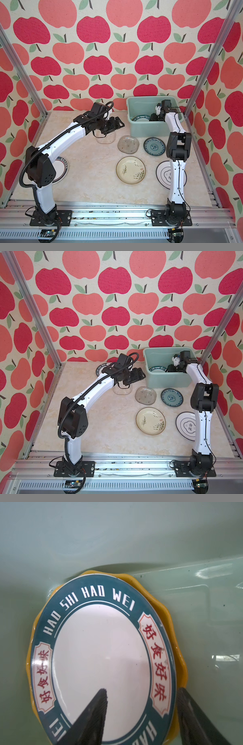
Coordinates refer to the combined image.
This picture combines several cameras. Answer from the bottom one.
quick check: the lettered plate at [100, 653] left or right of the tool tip Left
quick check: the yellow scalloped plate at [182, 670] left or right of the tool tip Right
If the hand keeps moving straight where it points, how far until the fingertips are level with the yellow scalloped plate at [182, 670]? 23 millimeters
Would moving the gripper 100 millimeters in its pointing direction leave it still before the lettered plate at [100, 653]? No
